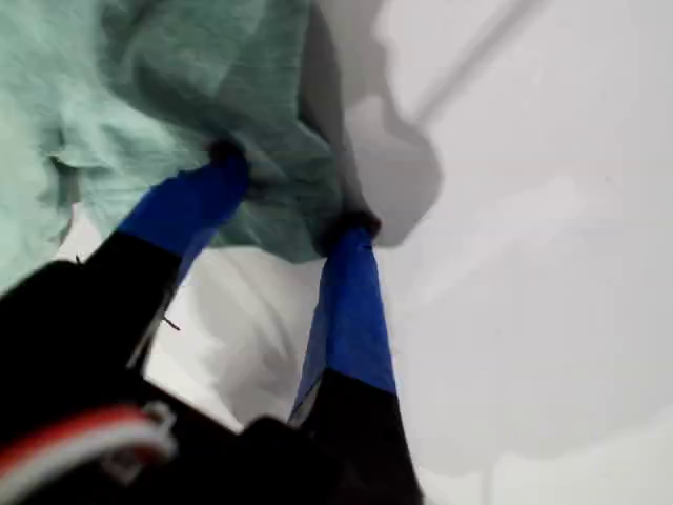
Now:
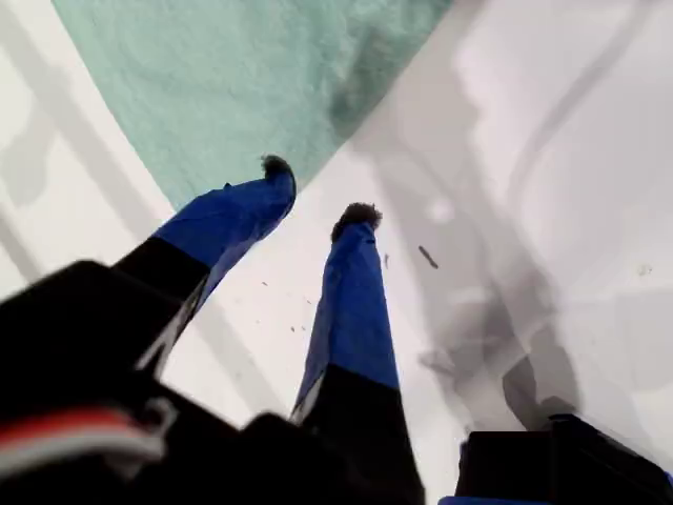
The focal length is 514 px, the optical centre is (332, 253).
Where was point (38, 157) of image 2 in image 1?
out of view
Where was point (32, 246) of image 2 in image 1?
out of view
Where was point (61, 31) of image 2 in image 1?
out of view
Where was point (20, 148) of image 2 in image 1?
out of view
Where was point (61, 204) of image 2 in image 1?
out of view
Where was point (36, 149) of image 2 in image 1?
out of view
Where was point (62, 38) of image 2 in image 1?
out of view
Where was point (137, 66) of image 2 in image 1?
out of view
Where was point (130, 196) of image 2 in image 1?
out of view
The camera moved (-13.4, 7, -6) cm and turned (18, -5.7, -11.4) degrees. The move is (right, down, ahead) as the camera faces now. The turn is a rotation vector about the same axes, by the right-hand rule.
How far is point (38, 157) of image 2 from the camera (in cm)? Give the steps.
In image 1: out of view, so can't triangulate
Depth by eye ≈ 38.8 cm
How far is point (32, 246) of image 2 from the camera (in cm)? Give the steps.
In image 1: out of view, so can't triangulate
Depth by eye ≈ 42.5 cm
